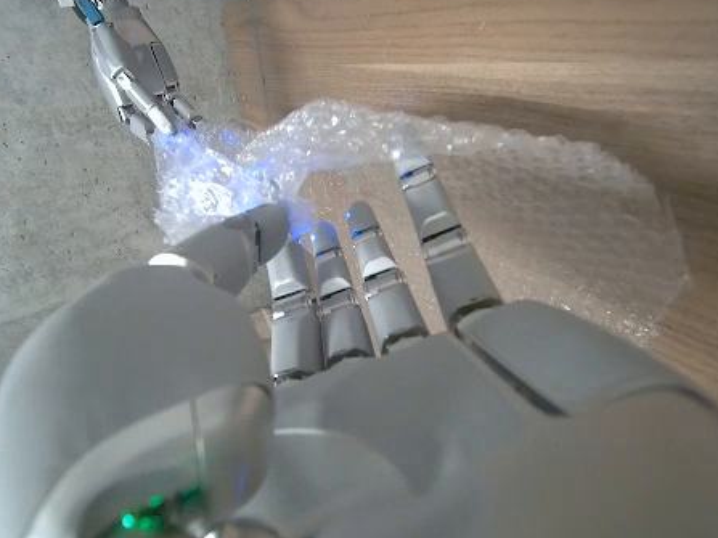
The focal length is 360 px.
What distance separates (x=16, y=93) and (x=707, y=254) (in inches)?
39.76

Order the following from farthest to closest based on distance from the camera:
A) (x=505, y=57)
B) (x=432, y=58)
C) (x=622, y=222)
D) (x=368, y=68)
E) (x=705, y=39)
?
(x=368, y=68), (x=432, y=58), (x=505, y=57), (x=622, y=222), (x=705, y=39)

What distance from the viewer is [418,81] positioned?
32.7 cm

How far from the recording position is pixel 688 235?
206 mm

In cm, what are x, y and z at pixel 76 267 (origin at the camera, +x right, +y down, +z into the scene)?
(-70.1, -0.4, 79.7)

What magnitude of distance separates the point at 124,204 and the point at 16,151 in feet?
0.718

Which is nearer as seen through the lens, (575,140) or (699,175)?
(699,175)

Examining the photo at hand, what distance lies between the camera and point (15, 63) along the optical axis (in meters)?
0.619

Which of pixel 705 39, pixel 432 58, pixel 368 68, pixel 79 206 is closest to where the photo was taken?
pixel 705 39

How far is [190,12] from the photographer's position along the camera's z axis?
0.752m

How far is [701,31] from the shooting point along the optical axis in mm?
181

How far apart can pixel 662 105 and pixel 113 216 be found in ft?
3.140

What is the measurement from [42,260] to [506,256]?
3.213ft

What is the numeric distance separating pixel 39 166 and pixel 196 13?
0.463 meters

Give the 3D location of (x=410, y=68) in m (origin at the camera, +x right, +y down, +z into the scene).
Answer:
(0.043, -0.165, 0.332)

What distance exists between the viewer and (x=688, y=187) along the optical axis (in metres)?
0.200

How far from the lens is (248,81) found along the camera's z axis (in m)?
0.739

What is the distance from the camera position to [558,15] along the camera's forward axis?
22.5cm

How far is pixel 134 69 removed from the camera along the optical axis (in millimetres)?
362

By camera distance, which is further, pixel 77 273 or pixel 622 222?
pixel 77 273

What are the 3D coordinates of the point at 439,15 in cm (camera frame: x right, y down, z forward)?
(6.0, -18.0, 29.1)

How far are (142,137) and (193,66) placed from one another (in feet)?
1.630

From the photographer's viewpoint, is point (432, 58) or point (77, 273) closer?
point (432, 58)
